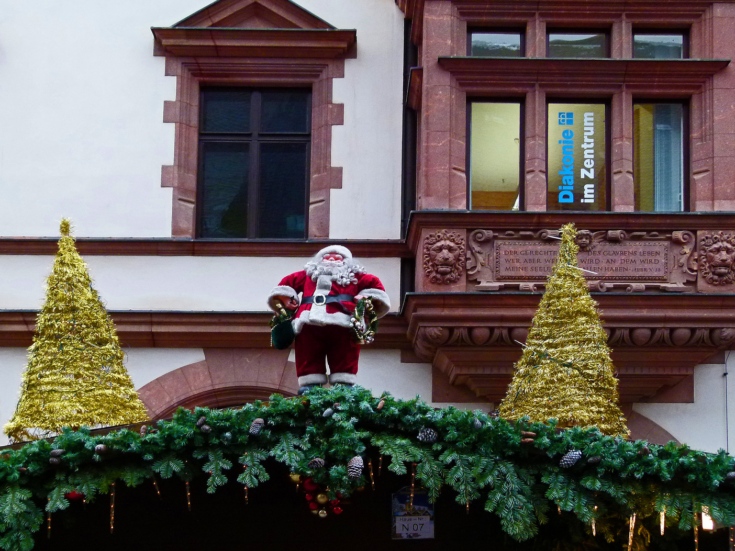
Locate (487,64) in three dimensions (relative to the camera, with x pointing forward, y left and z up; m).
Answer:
(12.52, -1.15, 2.02)

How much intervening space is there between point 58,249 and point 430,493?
4.76 metres

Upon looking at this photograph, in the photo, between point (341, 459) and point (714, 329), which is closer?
point (341, 459)

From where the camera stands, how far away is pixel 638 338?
11910 millimetres

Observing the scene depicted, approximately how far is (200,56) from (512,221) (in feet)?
12.5

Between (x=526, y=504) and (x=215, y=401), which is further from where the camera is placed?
(x=215, y=401)

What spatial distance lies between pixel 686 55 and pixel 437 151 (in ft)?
9.02

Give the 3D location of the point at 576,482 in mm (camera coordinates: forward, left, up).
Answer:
(7099, -1135, -1125)

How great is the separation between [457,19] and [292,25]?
1889 millimetres

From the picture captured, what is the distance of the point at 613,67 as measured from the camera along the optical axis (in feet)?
41.2

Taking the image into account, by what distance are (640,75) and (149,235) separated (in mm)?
5021

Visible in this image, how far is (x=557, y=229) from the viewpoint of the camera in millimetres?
12116

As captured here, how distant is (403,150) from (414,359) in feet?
7.12

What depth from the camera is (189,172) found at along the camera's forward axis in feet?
43.2

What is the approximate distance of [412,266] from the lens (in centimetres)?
1280

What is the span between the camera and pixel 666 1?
1267 centimetres

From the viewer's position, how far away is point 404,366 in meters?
12.6

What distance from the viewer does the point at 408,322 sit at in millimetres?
12390

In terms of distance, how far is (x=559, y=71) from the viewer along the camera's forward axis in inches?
495

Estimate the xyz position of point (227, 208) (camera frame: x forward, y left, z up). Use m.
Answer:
(13.35, 1.42, 0.68)

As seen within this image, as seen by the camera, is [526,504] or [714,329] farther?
[714,329]
